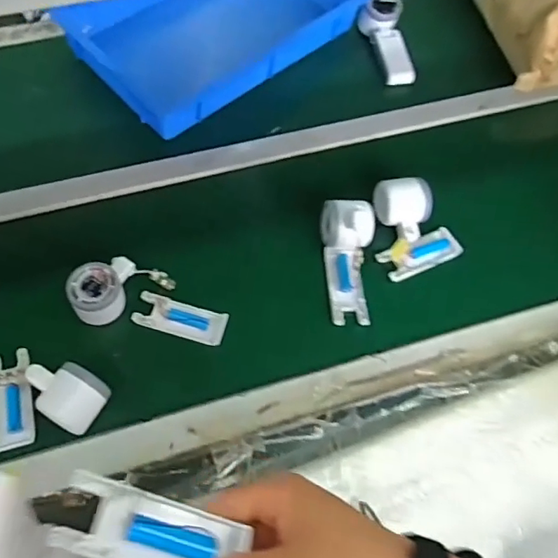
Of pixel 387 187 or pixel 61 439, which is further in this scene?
pixel 387 187

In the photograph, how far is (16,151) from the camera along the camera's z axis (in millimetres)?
710

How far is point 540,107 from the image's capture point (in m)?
0.850

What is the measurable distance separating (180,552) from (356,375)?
13.46 inches

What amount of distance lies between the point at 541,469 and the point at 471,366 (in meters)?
0.117

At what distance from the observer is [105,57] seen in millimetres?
780

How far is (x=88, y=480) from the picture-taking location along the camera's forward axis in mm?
297

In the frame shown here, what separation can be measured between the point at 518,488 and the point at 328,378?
210mm

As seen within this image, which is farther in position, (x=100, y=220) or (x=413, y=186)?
(x=100, y=220)

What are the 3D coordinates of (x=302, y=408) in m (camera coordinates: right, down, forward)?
(0.024, 0.138, 0.592)

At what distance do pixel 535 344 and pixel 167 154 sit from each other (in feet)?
1.728

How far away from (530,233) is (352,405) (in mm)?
408

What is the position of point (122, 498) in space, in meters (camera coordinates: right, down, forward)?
(-0.087, 0.122, 0.299)

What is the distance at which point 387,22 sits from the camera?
2.813 feet

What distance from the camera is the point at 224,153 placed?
772 millimetres

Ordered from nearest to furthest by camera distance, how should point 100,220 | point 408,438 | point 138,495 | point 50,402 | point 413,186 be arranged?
point 138,495, point 50,402, point 408,438, point 413,186, point 100,220

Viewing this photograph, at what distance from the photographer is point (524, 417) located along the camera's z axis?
60.5 cm

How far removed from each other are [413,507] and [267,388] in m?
0.182

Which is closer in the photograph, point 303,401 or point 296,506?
point 296,506

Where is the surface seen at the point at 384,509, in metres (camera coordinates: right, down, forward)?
(0.102, 0.224, 0.551)

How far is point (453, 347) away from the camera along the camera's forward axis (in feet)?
2.099

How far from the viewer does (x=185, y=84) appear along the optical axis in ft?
2.607

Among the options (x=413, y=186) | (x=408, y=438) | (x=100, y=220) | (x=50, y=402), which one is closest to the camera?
(x=50, y=402)
